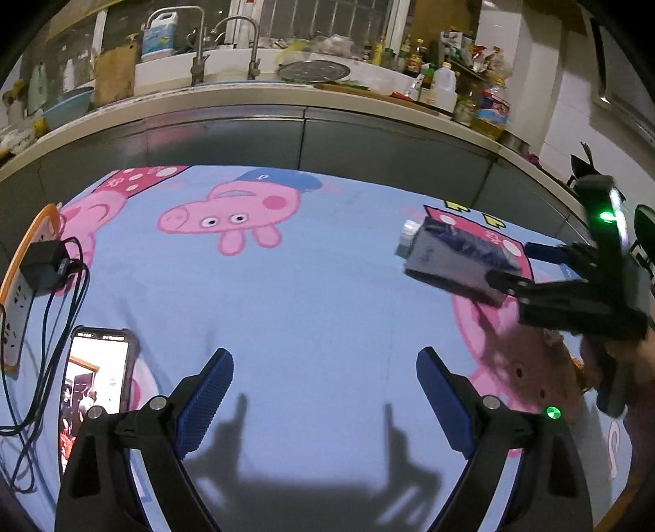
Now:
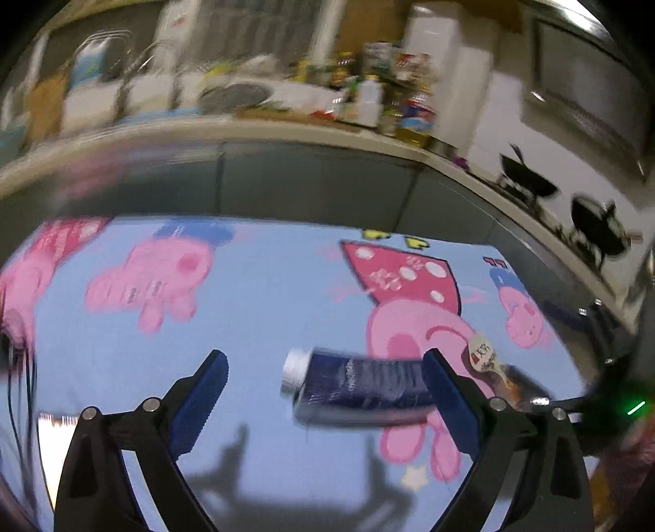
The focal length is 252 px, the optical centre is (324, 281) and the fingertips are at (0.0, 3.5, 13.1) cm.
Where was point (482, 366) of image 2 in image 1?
[553, 344]
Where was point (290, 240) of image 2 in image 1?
[376, 196]
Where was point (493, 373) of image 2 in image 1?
[562, 353]
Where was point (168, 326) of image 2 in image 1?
[249, 251]
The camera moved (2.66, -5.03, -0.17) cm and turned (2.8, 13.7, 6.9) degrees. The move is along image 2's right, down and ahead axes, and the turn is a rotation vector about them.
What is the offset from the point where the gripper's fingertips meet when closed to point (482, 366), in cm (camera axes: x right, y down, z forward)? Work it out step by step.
Match in image 1: (553, 344)
Lens distortion: too large to triangulate
Depth by eye ≈ 25.5 cm
Right of the camera ≈ 19.7 cm
Down from the camera ≈ 10.6 cm
From the fingertips = (right, down, depth) - fingertips = (19.7, 10.6, 25.5) - (0.0, 3.5, 13.1) = (19.7, 7.1, 12.4) cm
Is that point where the fingertips would close? no
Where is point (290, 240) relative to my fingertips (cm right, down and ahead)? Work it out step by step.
Match in image 1: (376, 196)
Lens distortion: too large to triangulate
Depth by eye ≈ 37.5 cm
Right of the camera ≈ -5.1 cm
Down from the camera ≈ -6.3 cm
From the fingertips = (right, down, depth) - fingertips = (-5.1, -6.3, 37.5) - (0.0, 3.5, 13.1) = (-5.1, -9.8, 24.4) cm
Is that point where the fingertips would close? no
